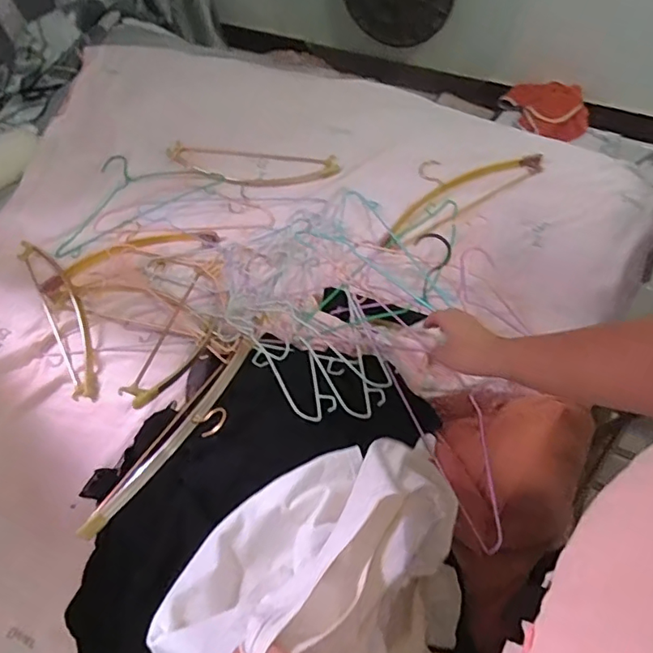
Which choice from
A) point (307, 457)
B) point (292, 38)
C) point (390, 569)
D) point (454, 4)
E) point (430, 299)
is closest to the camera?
point (390, 569)

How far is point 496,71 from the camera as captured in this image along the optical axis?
4.878 feet

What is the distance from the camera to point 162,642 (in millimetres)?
557

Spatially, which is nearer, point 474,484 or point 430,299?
point 474,484

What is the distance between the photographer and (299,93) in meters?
1.12

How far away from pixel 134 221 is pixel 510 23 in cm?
107.8

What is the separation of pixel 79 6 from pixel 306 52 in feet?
2.17

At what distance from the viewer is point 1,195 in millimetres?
1119

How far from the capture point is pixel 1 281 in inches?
40.96

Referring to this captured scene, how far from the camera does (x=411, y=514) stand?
60.6 centimetres

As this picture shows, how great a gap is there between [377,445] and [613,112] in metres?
1.30

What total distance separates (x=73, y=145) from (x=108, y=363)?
1.792 ft

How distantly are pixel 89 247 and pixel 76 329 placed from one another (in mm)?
182

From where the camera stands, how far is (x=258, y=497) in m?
0.65

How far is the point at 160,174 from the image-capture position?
1097 mm

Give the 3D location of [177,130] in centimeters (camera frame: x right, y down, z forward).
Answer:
(-33.7, -44.1, 116.8)

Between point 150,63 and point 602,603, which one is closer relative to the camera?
point 602,603

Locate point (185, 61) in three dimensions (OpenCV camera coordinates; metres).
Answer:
(-0.316, -0.596, 1.164)

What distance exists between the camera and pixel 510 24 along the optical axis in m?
1.35

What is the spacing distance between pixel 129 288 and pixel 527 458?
0.77m

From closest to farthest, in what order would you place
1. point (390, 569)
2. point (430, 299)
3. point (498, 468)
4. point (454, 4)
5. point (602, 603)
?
point (602, 603)
point (390, 569)
point (498, 468)
point (430, 299)
point (454, 4)

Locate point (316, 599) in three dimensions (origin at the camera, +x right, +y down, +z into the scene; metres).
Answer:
(-0.010, 0.268, 0.509)

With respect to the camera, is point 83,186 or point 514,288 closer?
point 514,288
